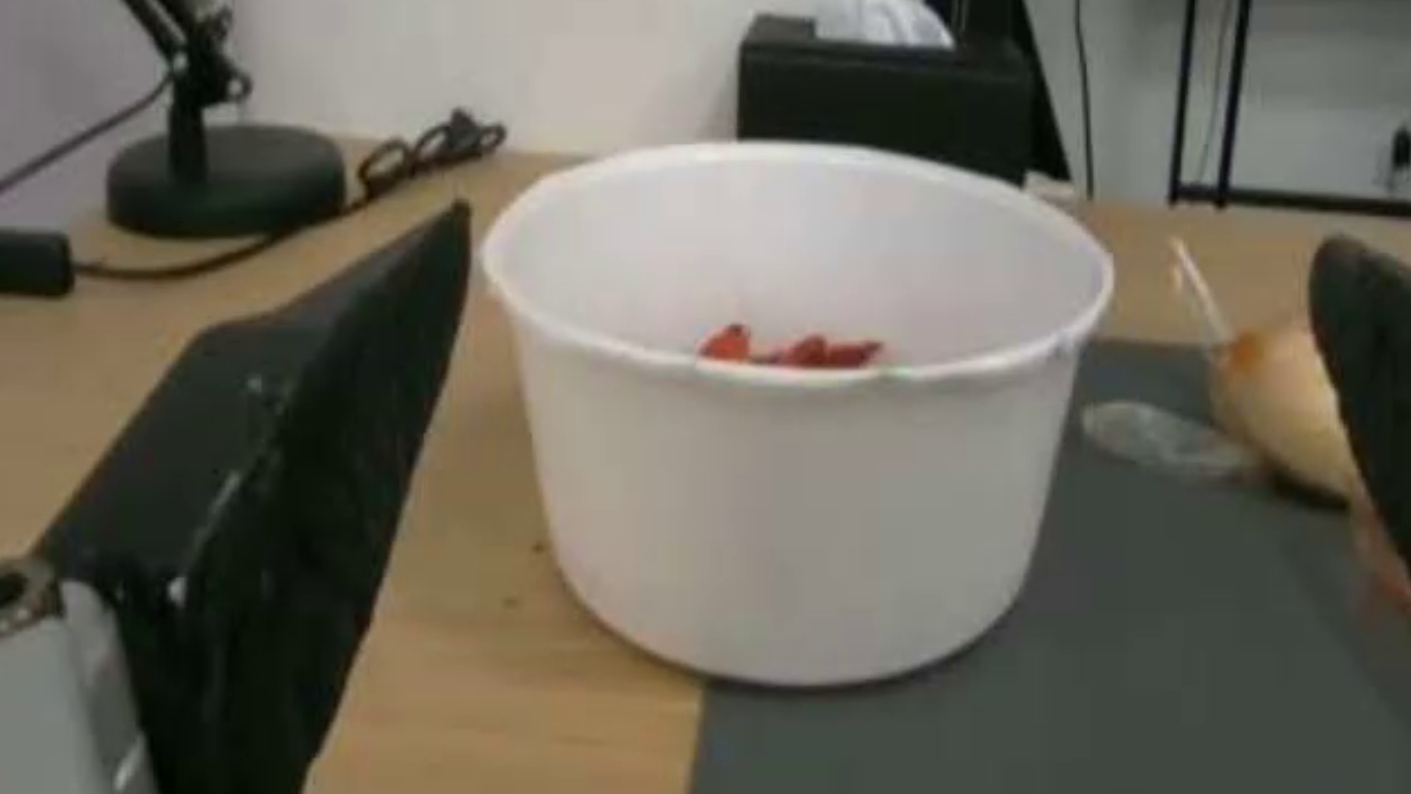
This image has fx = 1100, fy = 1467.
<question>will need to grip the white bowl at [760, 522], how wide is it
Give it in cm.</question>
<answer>17.6</answer>
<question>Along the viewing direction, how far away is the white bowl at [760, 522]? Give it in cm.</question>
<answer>33.3</answer>
